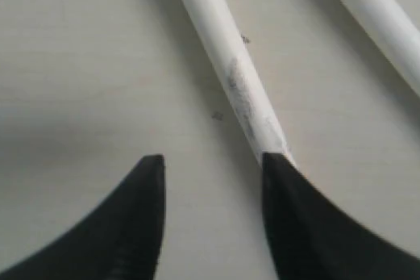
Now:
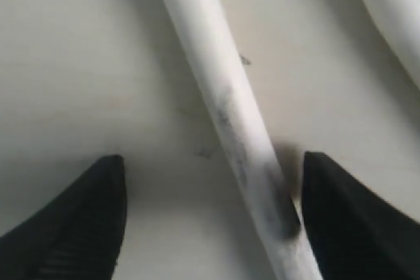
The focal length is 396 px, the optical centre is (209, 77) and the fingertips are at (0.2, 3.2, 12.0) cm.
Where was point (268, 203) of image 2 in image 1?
[270, 147]
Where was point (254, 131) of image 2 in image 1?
[256, 92]
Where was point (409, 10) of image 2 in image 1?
out of view
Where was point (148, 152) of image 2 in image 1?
[174, 118]
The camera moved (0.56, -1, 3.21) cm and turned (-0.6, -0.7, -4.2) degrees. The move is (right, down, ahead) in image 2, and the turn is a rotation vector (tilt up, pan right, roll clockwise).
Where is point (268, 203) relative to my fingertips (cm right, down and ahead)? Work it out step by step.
Match in image 1: (270, 147)
Lens distortion: small
Corrected for the turn = (270, 147) rotated by (0.6, 0.7, 4.2) degrees = (270, 147)
Disparity in y = 147 - 203 = -56 px
Pixels from centre = 147 - 77 = 70 px
Depth = (focal length · move down - pixels from centre · move ahead) / disparity = (396 · (-1) - 70 · 3.21) / (-56) = (-396 - 224.7) / (-56) = -620.7 / (-56) = 11.1 cm
Right of the camera = (x - centre x) · depth / focal length = (268 - 209) · 11.1 / 396 = 1.7 cm
Down from the camera = (y - centre y) · depth / focal length = (203 - 77) · 11.1 / 396 = 3.5 cm
From the fingertips = (right, down, depth) - fingertips = (1.7, 3.5, 11.1) - (0.2, 3.2, 12.0) = (1.5, 0.3, -0.9) cm
Between the fingers? yes
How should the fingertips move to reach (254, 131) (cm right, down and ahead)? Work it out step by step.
Match in image 1: (256, 92)
Lens distortion: small
Corrected for the turn = (256, 92) rotated by (0.6, 0.7, 4.2) degrees = (260, 91)
Disparity in y = 91 - 131 = -40 px
Pixels from centre = 91 - 77 = 14 px
Depth = (focal length · move down - pixels from centre · move ahead) / disparity = (396 · (-1) - 14 · 3.21) / (-40) = (-396 - 44.94) / (-40) = -440.94 / (-40) = 11.0 cm
Right of the camera = (x - centre x) · depth / focal length = (254 - 209) · 11.0 / 396 = 1.2 cm
Down from the camera = (y - centre y) · depth / focal length = (131 - 77) · 11.0 / 396 = 1.5 cm
From the fingertips = (right, down, depth) - fingertips = (1.2, 1.5, 11.0) - (0.2, 3.2, 12.0) = (1.0, -1.7, -1.0) cm
Between the fingers? no
